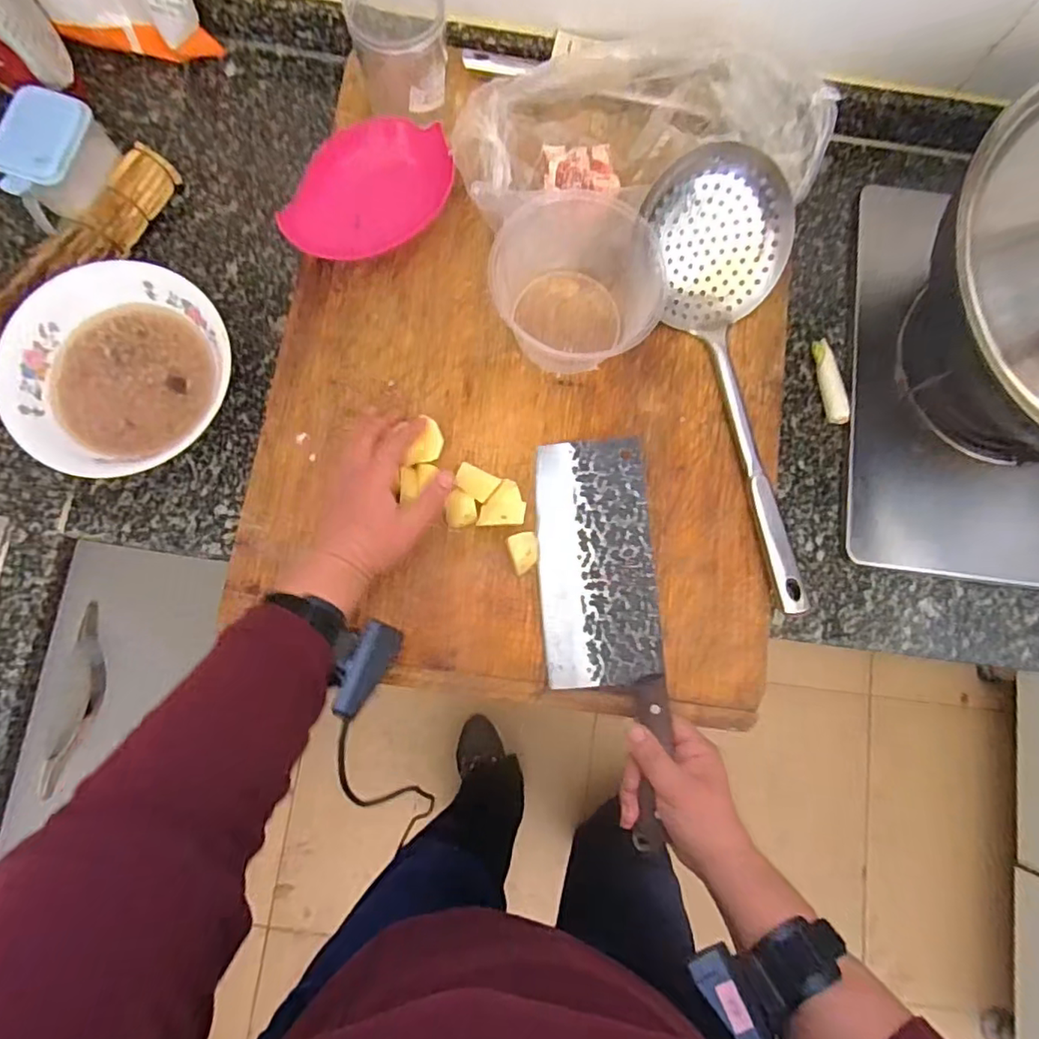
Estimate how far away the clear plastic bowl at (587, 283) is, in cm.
50.1
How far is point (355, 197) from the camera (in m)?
0.502
